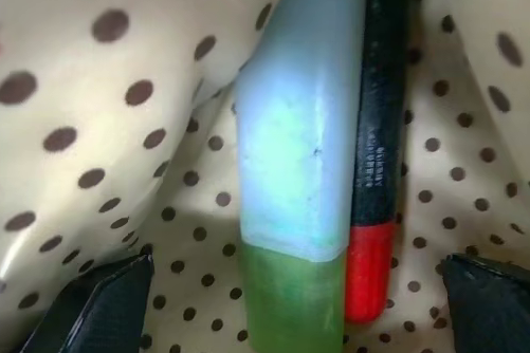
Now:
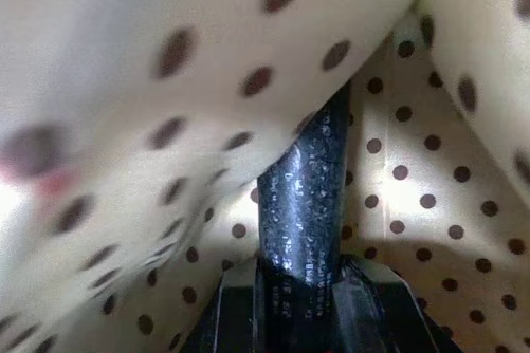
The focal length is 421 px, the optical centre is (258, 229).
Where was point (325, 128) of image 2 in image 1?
moved
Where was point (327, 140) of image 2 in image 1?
moved
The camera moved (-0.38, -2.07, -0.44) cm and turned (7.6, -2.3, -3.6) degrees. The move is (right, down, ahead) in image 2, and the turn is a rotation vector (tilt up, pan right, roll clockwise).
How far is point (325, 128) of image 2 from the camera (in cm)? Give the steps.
In image 1: it moved, so can't triangulate
Depth by eye ≈ 7.6 cm
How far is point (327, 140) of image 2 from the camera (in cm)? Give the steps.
In image 1: it moved, so can't triangulate
Depth by eye ≈ 7.7 cm
